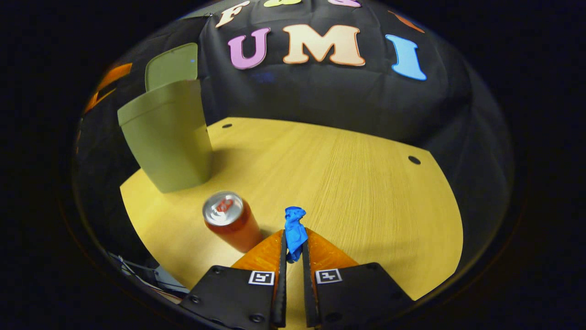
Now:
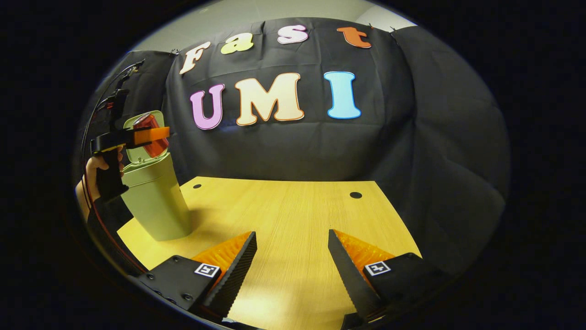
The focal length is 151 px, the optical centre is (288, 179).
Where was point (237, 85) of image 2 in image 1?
[285, 29]
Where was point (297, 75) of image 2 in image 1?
[356, 29]
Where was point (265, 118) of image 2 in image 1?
[319, 58]
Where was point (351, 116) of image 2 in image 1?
[416, 77]
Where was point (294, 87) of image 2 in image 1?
[353, 38]
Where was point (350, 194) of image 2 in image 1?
[409, 158]
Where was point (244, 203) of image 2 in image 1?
[285, 145]
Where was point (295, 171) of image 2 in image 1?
[347, 120]
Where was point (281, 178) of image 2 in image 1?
[330, 126]
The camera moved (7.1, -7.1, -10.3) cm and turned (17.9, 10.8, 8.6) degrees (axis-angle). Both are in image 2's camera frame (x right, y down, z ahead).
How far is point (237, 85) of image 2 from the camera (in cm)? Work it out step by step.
Match in image 1: (285, 29)
Lens distortion: too large to triangulate
Depth ≈ 62.9 cm
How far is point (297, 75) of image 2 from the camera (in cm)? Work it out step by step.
Match in image 1: (356, 29)
Lens distortion: too large to triangulate
Depth ≈ 56.7 cm
